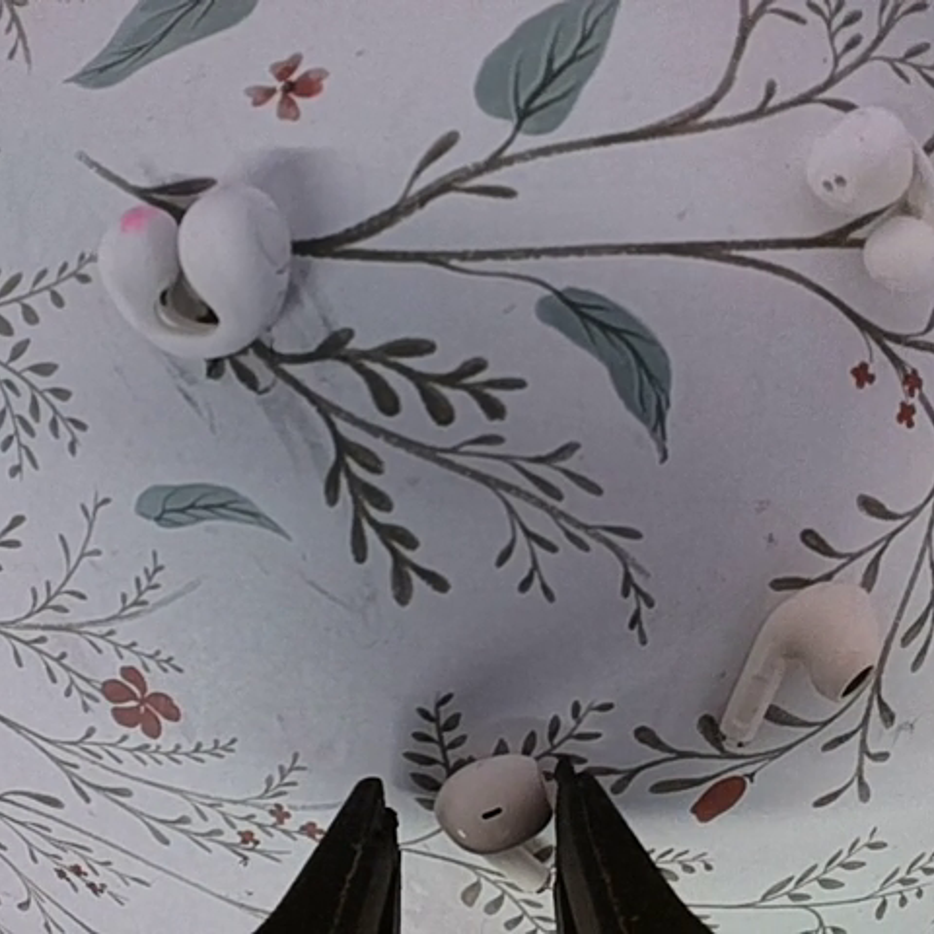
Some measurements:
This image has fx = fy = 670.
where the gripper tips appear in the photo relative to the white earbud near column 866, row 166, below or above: below
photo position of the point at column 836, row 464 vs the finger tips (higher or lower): higher
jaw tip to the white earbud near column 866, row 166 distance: 10.7 cm
